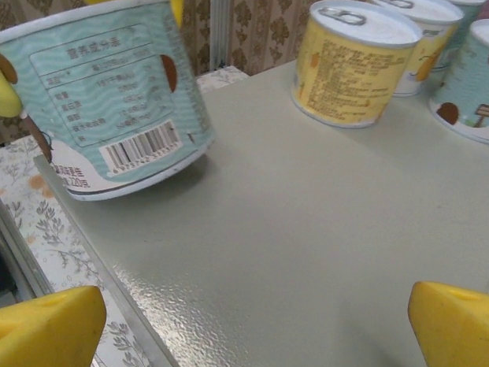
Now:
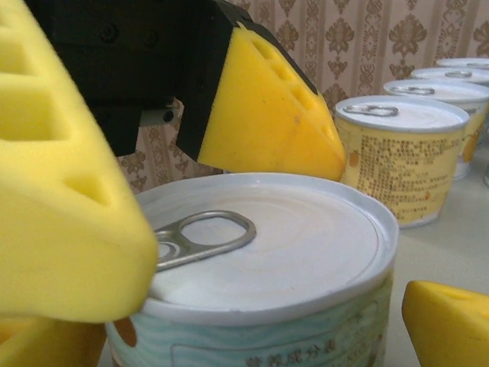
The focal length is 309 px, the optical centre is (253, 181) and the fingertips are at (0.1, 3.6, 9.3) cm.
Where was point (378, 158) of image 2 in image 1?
[333, 63]
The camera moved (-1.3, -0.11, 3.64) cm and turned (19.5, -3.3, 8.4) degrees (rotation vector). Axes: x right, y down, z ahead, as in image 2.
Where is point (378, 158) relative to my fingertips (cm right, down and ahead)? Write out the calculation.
In image 1: (333, 63)
Lens distortion: small
Corrected for the turn = (333, 63) rotated by (-19.5, 3.3, -8.4) degrees = (336, 161)
Parallax in x = 336 - 378 = -42 px
Pixels from centre = 336 - 253 = 83 px
Depth = (focal length · move right - pixels from centre · move ahead) / parallax = (309 · (-1.3) - 83 · 3.64) / (-42) = (-401.7 - 302.12) / (-42) = -703.82 / (-42) = 16.8 cm
Right of the camera = (x - centre x) · depth / focal length = (378 - 253) · 16.8 / 309 = 6.8 cm
Down from the camera = (y - centre y) · depth / focal length = (158 - 181) · 16.8 / 309 = -1.3 cm
Offset = (right, down, depth) - fingertips = (6.8, -1.3, 16.8) - (0.1, 3.6, 9.3) = (6.7, -4.9, 7.5) cm
Is that point where the fingertips would close? no
